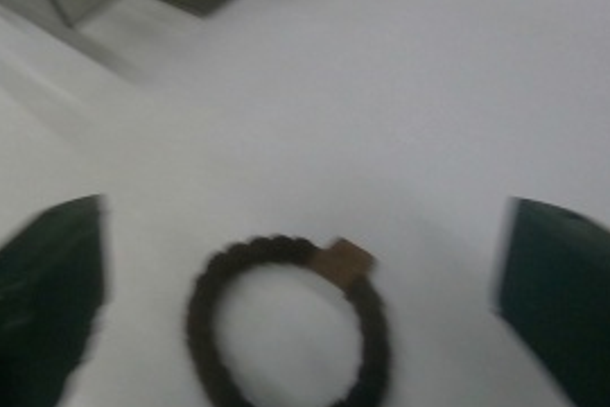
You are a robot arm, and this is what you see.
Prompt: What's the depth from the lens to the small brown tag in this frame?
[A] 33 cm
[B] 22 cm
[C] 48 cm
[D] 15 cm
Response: D

